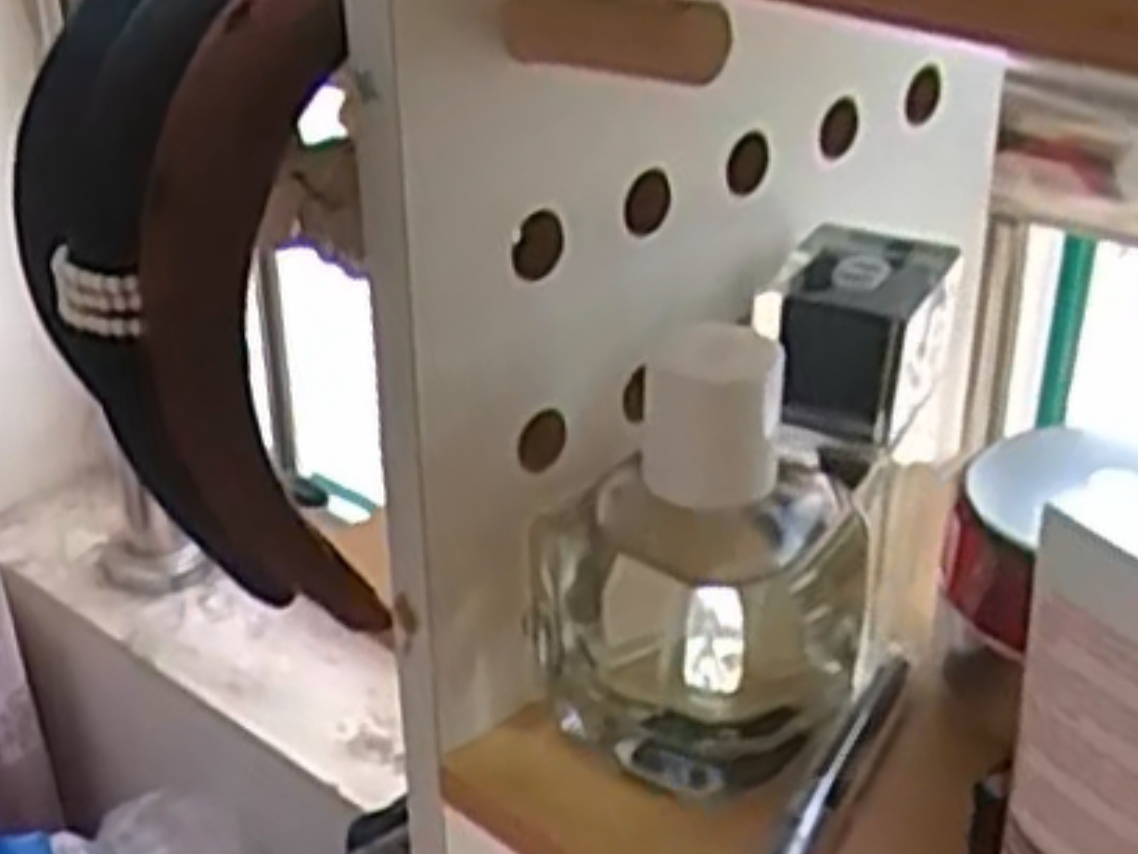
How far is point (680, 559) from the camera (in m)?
0.351
